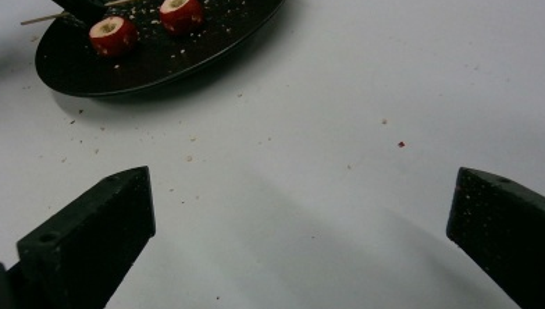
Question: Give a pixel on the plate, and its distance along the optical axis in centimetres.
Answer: [186, 53], 20 centimetres

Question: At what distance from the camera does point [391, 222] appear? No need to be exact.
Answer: 12 centimetres

